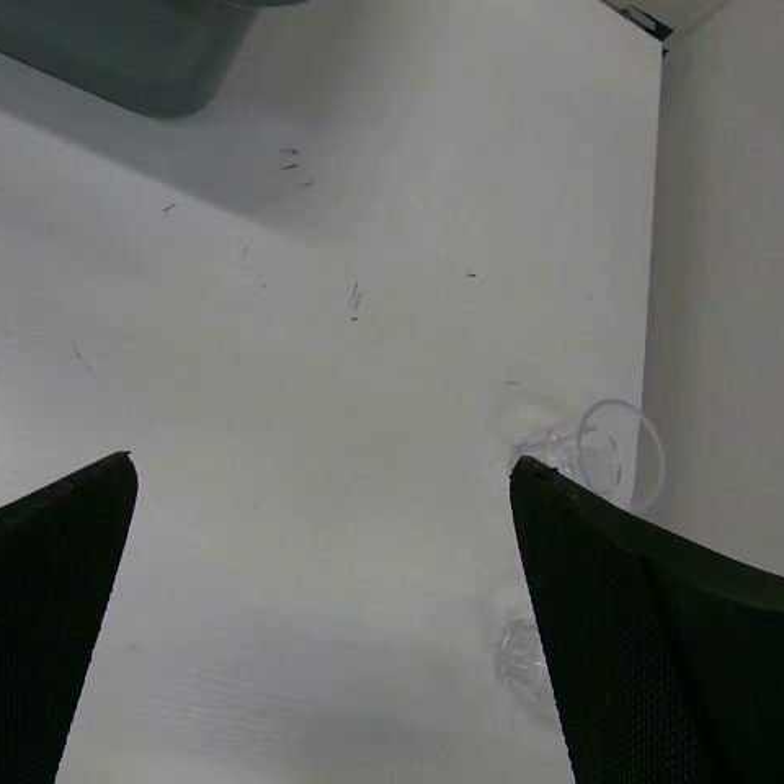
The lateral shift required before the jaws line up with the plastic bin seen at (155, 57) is 8.5 cm to the left.
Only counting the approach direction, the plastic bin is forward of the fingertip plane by 22.9 cm.
